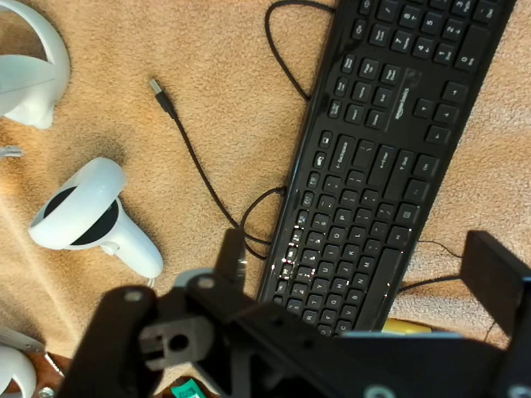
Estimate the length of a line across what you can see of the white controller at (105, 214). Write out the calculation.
True size ≈ 7.5 cm
Endpoints: (96, 247), (120, 167)
Size in pixels = √((120 - 96)² + (247 - 167)²) = 84 px
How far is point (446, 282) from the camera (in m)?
0.432
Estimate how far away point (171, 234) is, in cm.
41.5
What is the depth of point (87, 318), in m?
0.466
